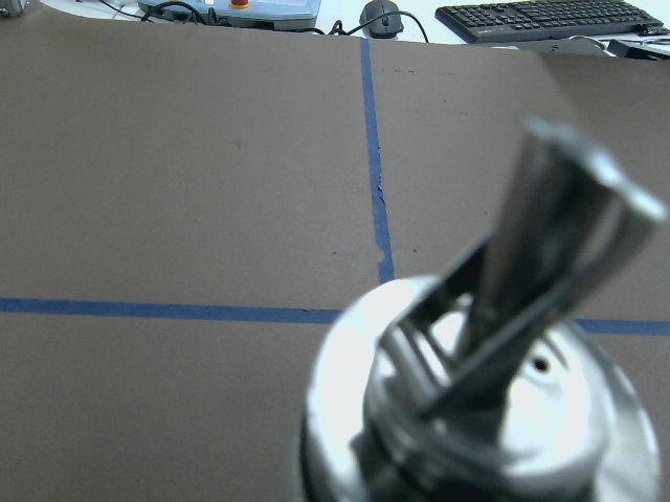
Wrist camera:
Tell me the distance from the viewpoint to pixel <488, 406>.
1: 7.4 centimeters
2: 30.0 centimeters
3: 14.9 centimeters
4: 60.5 centimeters
Answer: 3
From pixel <169, 139>, how far is pixel <383, 416>?
1: 23.0 centimeters
2: 45.1 centimeters
3: 32.2 centimeters
4: 16.4 centimeters
Answer: 3
Check which of pixel <308, 278> and pixel <169, 139> is farther from the camera.
1: pixel <308, 278>
2: pixel <169, 139>
Answer: 2
pixel <207, 458> or pixel <37, 178> nearer to camera
1: pixel <37, 178>
2: pixel <207, 458>
Answer: 2
Need depth of pixel <383, 416> from the camera.
1: 33.8 centimeters
2: 22.4 centimeters
3: 14.9 centimeters
4: 50.8 centimeters
Answer: 3
Give the depth of pixel <85, 350> relative to the camera.
1: 54.3 centimeters
2: 25.6 centimeters
Answer: 2
